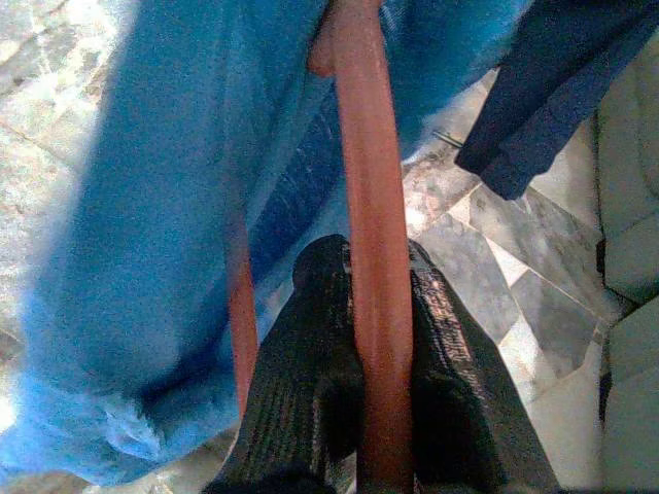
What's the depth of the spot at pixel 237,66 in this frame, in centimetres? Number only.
7.9
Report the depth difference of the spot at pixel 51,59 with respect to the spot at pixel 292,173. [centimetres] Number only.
82.5
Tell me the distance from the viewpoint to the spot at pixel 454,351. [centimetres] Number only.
6.1
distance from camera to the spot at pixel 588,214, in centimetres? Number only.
118.2
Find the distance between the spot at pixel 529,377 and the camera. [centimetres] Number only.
89.1
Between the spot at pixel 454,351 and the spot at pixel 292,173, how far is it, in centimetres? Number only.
7.3
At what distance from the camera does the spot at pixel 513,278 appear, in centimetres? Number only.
99.5
